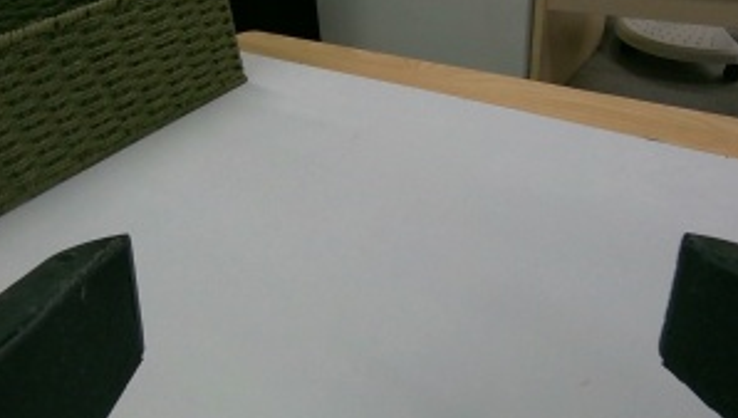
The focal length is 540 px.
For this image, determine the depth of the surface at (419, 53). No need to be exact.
Approximately 1707 millimetres.

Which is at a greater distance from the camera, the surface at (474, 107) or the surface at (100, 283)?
The surface at (474, 107).

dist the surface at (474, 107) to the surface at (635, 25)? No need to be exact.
Approximately 1586 millimetres.

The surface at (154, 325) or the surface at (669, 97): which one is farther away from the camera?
The surface at (669, 97).

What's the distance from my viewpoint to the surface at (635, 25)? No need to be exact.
Approximately 1756 millimetres.

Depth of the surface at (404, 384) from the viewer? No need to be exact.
Approximately 254 millimetres.

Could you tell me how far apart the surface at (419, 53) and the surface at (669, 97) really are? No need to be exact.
Approximately 749 millimetres.

